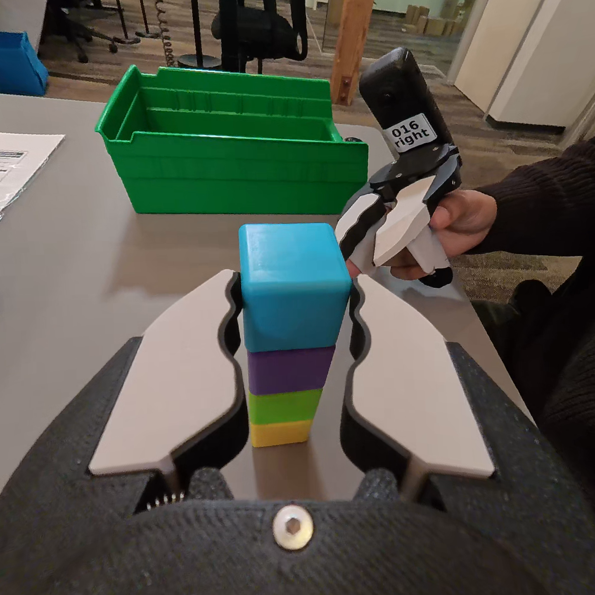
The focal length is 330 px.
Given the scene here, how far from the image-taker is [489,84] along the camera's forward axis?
2.929m

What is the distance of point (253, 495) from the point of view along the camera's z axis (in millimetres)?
222

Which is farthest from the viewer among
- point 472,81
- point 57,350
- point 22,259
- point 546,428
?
point 472,81

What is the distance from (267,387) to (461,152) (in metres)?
2.728

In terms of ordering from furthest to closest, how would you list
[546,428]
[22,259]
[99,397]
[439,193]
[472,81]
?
[472,81], [22,259], [546,428], [439,193], [99,397]

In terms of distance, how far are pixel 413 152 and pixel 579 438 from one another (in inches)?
11.40

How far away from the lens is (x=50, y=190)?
0.420 m

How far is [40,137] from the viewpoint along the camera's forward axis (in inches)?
19.73

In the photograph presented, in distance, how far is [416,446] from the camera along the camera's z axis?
0.065 meters

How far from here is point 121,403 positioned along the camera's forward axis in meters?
0.073

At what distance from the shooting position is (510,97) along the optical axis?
2.623 metres

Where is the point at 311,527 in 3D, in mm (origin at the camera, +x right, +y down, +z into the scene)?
(2, 35, 50)

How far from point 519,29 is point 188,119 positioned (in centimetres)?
332.6

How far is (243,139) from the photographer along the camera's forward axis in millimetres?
347

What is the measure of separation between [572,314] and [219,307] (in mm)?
408

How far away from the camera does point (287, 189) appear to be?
407mm

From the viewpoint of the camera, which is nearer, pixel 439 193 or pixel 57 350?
pixel 439 193

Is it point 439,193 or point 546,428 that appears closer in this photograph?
point 439,193

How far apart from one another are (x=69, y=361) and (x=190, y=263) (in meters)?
0.145

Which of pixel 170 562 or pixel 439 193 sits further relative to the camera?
pixel 439 193

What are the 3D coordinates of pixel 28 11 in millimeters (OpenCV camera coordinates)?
(-1816, -1921, 2268)

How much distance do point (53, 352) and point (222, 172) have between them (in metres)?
0.242

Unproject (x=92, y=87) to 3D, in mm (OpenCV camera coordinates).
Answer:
(-1479, -1508, 2414)
